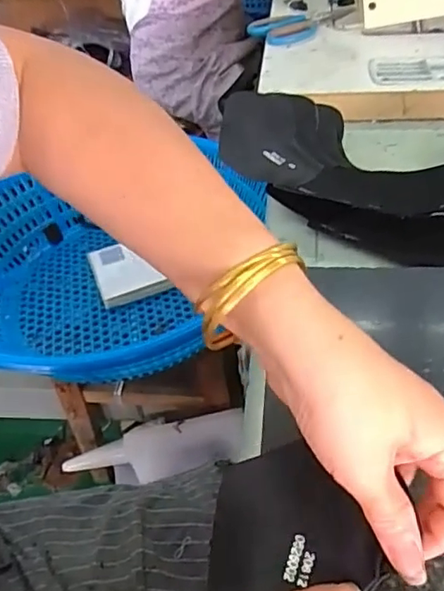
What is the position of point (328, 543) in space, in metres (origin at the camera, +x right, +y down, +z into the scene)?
(0.054, 0.122, 0.268)

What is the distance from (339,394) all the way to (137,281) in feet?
2.278

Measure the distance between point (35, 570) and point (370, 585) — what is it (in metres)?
0.238

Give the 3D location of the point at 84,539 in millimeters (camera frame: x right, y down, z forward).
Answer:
(-100, 182, 422)

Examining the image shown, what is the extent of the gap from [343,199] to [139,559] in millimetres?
331

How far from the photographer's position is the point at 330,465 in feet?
0.721

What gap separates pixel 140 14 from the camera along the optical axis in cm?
111.1

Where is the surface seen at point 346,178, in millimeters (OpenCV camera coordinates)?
(126, -118, 523)

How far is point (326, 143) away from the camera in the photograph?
54.9 cm

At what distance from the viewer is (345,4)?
88.0 centimetres

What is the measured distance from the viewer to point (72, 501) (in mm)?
457

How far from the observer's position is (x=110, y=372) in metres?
0.736

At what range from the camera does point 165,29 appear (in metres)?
1.098

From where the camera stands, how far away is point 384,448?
211 mm

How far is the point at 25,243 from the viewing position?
0.979 m
